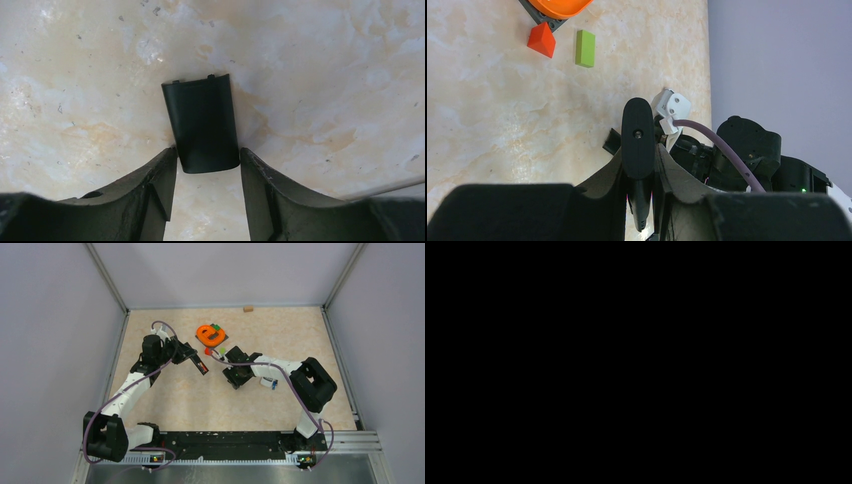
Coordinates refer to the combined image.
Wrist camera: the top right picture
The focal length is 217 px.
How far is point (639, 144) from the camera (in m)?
0.10
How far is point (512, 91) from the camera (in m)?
0.25
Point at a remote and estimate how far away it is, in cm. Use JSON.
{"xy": [638, 133], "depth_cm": 10.0}
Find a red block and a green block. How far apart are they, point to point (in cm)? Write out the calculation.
Red block: at (541, 40), depth ≈ 25.3 cm
Green block: at (585, 48), depth ≈ 32.2 cm
Difference across the image ≈ 3.6 cm
Depth difference = 32.2 − 25.3 = 6.9 cm
Straight-line distance = √(difference across the image² + depth difference²) = √(3.6² + 6.9²) = 7.8 cm
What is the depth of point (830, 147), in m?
0.66
